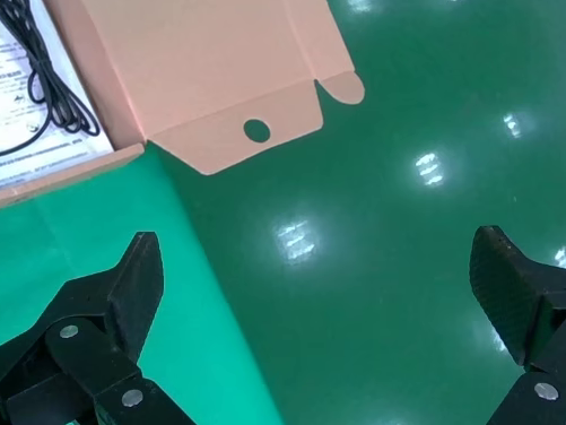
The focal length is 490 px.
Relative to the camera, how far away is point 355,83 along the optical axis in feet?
1.677

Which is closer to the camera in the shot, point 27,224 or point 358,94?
point 27,224

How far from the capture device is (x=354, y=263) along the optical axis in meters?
0.476

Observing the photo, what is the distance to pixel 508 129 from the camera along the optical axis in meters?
0.629

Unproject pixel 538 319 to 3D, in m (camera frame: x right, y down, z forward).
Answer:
(0.059, 0.025, 0.112)

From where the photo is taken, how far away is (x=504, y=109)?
0.635 meters

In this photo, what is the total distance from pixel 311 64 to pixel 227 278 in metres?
0.216

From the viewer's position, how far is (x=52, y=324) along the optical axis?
0.338 ft

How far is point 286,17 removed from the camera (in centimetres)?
45.8

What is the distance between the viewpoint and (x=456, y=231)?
551 millimetres

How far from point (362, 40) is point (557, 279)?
46.2cm

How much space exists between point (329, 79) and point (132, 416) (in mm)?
444

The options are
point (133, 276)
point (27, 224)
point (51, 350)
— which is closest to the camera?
point (51, 350)

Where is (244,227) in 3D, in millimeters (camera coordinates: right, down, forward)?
(-33, 13, 428)

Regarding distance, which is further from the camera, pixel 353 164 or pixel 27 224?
pixel 353 164

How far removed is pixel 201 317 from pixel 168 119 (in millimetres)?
160

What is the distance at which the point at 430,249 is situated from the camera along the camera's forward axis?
528 mm

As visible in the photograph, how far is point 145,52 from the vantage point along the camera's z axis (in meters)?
0.373

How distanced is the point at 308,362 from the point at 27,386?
1.196 feet

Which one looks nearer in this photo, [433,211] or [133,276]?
[133,276]

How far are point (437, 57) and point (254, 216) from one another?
1.060 ft

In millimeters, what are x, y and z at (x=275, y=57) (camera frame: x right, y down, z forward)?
(-7, -139, 443)

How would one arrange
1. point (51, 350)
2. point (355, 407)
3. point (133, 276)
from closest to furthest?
point (51, 350), point (133, 276), point (355, 407)
